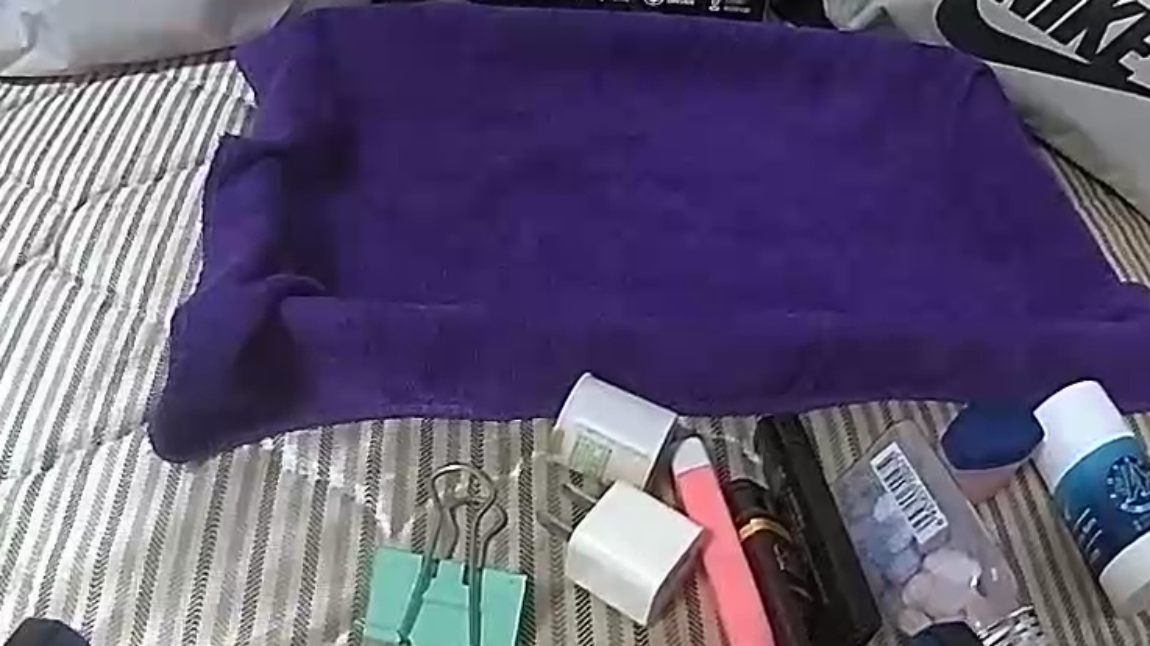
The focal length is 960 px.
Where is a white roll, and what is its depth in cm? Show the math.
Location: (614, 426)
Endpoints: (558, 414), (660, 457)
Span in the image = √((660 - 558)² + (457 - 414)²) = 111 px
Real span ≈ 3.2 cm
Depth = focal length · real span / span in the image = 960 · 3.2 / 111 = 27.7 cm
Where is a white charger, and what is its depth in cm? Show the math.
Location: (635, 545)
Endpoints: (599, 602), (664, 502)
Span in the image = √((664 - 599)² + (602 - 502)²) = 119 px
Real span ≈ 3.2 cm
Depth = focal length · real span / span in the image = 960 · 3.2 / 119 = 25.8 cm
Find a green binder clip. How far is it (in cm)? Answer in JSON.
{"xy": [443, 606], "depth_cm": 24.9}
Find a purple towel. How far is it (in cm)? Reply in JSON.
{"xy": [635, 208], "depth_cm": 37.7}
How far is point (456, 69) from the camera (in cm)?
42.7
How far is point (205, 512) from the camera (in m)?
0.277
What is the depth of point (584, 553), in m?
0.252
